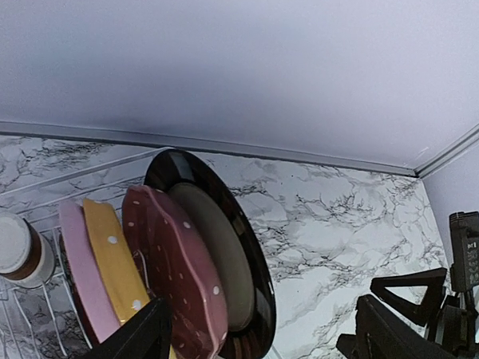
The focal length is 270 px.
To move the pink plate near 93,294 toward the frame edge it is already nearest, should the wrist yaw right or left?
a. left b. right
b. right
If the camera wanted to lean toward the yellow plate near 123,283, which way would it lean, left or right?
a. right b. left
b. left
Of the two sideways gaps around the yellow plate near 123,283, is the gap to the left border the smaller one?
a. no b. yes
b. yes
